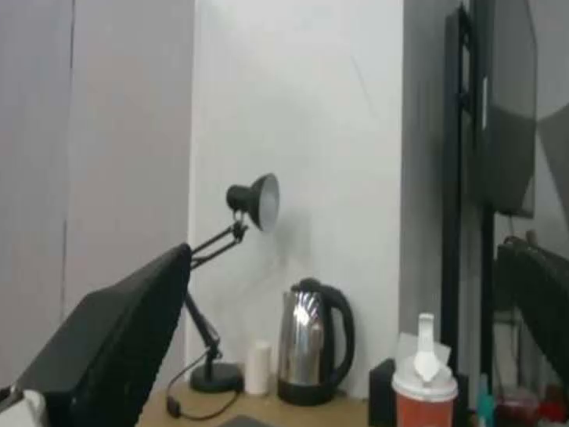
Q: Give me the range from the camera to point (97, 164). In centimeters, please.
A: Approx. 133.5cm.
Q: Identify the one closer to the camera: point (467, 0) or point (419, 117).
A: Point (419, 117).
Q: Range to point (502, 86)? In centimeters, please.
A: Approx. 89.6cm.
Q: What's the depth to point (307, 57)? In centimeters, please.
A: Approx. 115.9cm.
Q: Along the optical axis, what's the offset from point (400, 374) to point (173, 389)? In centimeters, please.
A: Approx. 52.8cm.
